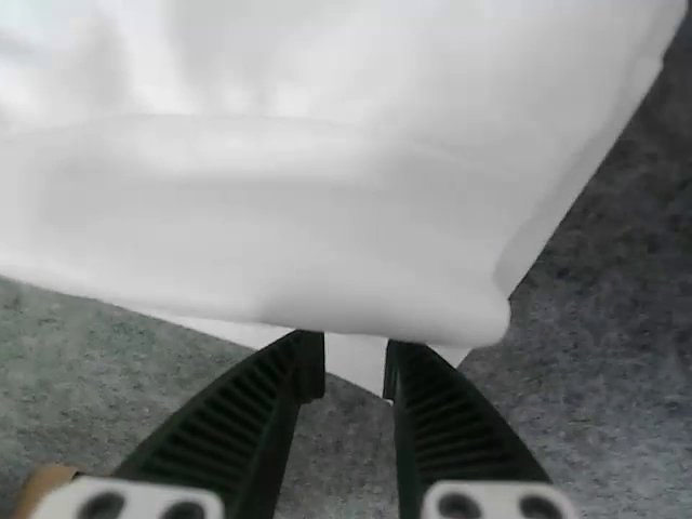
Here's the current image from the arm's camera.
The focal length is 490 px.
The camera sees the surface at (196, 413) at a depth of 9.4cm.
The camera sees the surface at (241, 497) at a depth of 7.8cm.
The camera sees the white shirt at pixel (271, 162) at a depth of 12.0cm.
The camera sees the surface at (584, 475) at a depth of 15.7cm.
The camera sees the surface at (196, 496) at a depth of 7.4cm.
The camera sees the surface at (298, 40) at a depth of 10.4cm.
